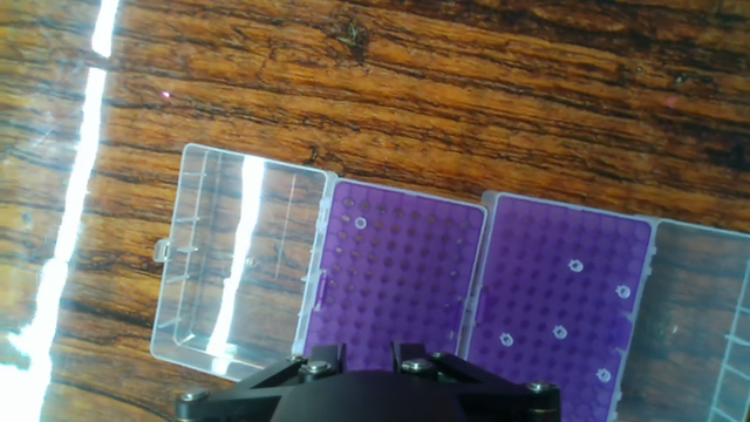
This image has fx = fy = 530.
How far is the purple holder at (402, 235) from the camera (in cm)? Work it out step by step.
True span ≈ 7.8 cm
Edges: (321, 269), (466, 296)
Span in pixels = sqrt((466 - 321)^2 + (296 - 269)^2) = 147 px
Depth = focal length * true span / span in pixels = 530 * 7.8 / 147 = 28.1 cm
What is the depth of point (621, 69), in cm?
31.0
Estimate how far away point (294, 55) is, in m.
0.314
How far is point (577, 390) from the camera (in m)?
0.279
